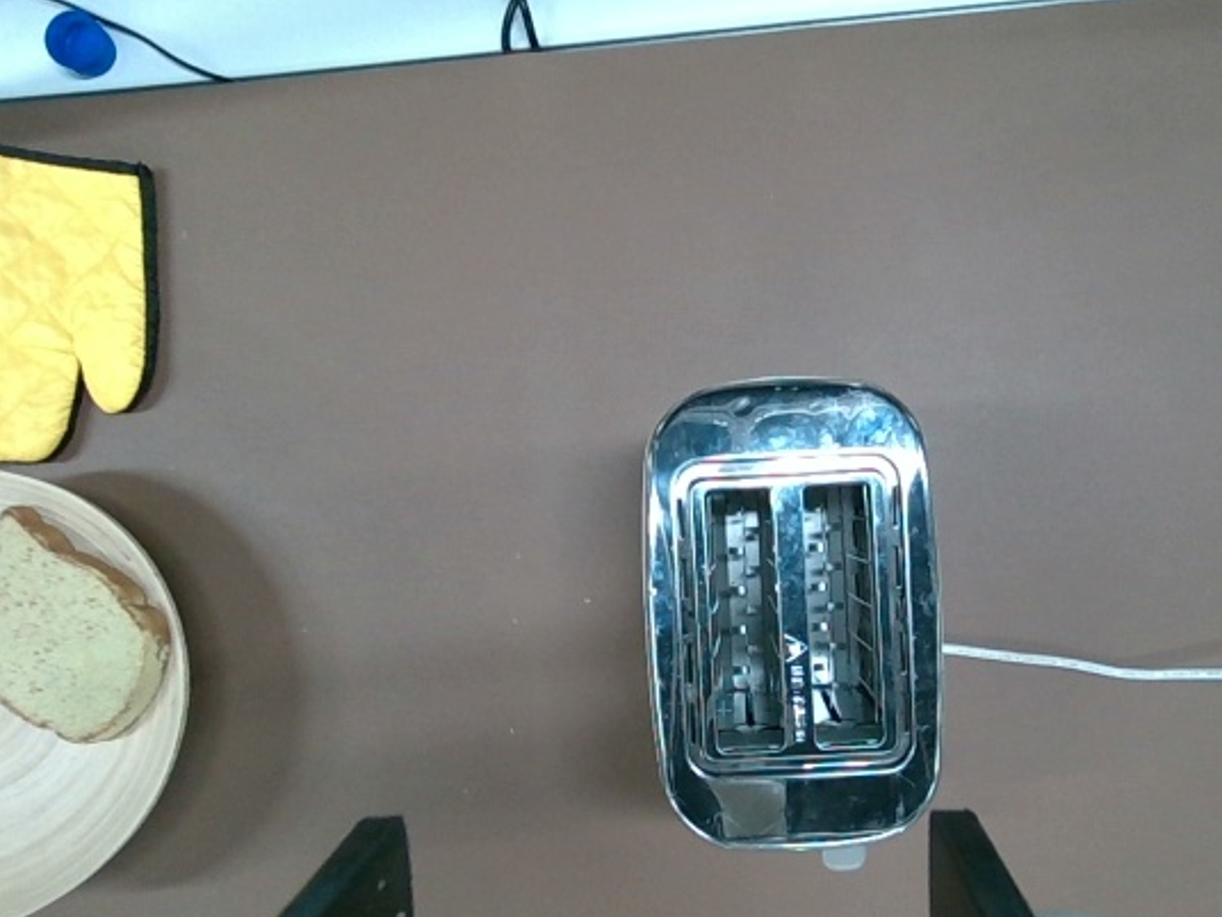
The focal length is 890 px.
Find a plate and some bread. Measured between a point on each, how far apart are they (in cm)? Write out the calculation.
Plate: at (71, 801), depth ≈ 63.2 cm
Bread: at (80, 646), depth ≈ 61.5 cm
Gap across the image ≈ 11.7 cm
Depth gap = 63.2 − 61.5 = 1.7 cm
Straight-line distance = √(gap across the image² + depth gap²) = √(11.7² + 1.7²) = 11.8 cm
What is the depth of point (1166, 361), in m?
0.636
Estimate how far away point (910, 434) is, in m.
0.458
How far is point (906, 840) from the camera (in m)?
0.636
